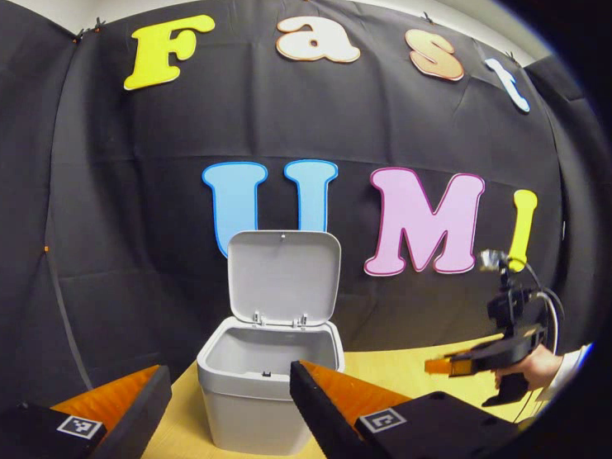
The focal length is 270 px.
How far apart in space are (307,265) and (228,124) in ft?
1.502

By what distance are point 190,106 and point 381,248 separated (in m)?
0.680

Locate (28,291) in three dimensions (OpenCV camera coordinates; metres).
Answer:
(-0.719, 0.197, 0.390)

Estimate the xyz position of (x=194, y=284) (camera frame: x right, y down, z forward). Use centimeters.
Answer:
(-32.4, 18.8, 71.6)

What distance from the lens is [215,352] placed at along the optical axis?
0.377 m

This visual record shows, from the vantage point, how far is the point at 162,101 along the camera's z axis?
1.942ft

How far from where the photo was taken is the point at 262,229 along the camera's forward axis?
68.4 cm

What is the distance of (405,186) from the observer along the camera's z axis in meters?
0.662

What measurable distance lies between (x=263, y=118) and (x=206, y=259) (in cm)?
46.6

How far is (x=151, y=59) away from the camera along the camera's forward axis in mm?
548

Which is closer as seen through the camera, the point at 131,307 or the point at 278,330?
the point at 278,330

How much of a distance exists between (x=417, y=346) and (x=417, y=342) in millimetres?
23

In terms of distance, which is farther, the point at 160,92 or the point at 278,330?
the point at 160,92

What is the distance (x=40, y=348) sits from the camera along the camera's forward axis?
389 millimetres

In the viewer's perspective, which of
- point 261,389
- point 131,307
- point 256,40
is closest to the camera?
point 261,389

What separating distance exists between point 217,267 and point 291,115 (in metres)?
0.511

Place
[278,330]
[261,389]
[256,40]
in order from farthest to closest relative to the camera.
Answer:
[256,40]
[278,330]
[261,389]

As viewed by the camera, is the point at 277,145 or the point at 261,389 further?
the point at 277,145

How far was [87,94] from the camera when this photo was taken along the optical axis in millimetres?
508

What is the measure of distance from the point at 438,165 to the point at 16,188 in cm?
113.8

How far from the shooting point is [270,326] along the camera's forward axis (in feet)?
1.566

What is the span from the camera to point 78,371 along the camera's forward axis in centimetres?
50.6

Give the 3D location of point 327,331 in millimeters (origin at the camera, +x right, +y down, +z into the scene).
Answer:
(51, 215, 469)
